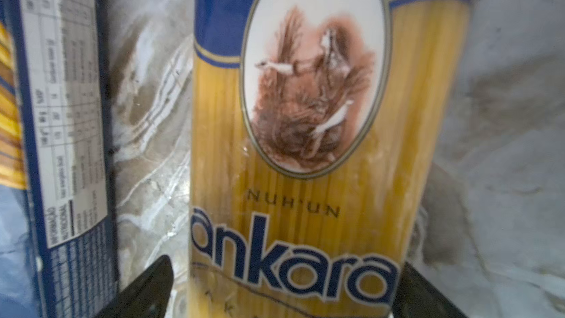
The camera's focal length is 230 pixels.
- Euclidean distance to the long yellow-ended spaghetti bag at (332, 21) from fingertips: 87mm
